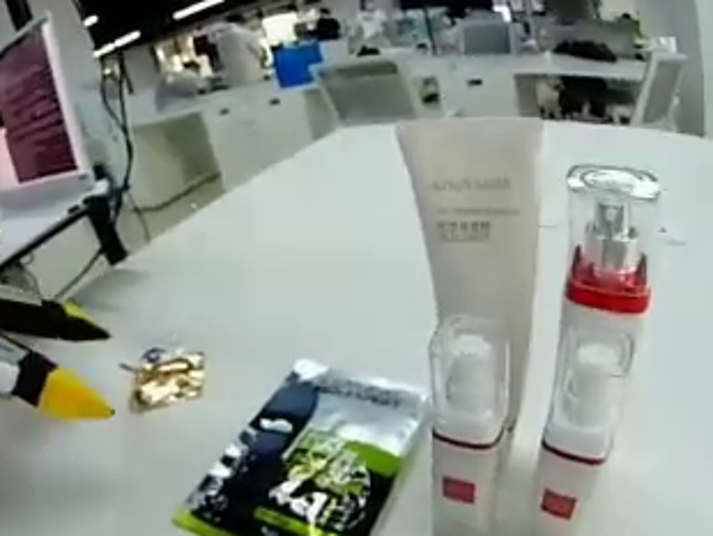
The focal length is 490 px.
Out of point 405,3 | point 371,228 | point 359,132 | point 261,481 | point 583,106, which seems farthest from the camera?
point 405,3

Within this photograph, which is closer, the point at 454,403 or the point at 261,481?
the point at 454,403

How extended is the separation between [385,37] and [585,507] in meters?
6.23

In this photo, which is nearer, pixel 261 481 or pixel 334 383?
pixel 261 481

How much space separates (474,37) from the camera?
11.098ft

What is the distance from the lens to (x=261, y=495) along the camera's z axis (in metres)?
0.26

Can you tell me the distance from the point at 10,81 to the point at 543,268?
0.71 m

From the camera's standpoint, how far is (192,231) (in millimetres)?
727

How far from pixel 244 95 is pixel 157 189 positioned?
122.5 cm

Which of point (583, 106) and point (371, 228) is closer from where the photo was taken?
point (371, 228)

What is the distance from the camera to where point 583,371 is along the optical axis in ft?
0.50

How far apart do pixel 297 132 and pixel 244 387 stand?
248.2 cm

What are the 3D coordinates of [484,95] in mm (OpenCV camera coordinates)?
(655, -861, 2267)

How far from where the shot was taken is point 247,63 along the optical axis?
4320 millimetres

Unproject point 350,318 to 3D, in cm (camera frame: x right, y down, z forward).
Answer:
(-0.5, 4.4, 42.7)

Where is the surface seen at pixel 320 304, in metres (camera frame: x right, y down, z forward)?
(-0.033, 0.034, 0.455)

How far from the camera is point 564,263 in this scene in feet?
1.50

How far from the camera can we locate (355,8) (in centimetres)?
567.2

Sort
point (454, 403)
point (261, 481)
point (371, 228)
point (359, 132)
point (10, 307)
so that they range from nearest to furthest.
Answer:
point (454, 403) < point (261, 481) < point (10, 307) < point (371, 228) < point (359, 132)

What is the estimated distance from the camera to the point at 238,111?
9.276ft

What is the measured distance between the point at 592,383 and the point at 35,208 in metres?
0.66

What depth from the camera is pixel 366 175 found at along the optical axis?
81.1 centimetres

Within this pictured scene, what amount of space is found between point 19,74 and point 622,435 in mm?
758
